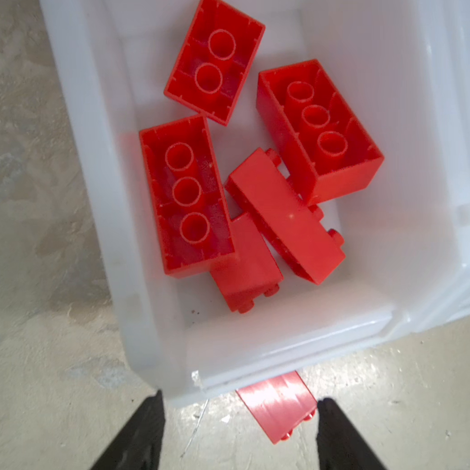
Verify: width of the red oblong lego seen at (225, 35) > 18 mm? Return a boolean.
true

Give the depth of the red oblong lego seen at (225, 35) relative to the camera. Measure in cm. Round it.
14 cm

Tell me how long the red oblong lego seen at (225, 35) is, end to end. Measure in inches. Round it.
2 in

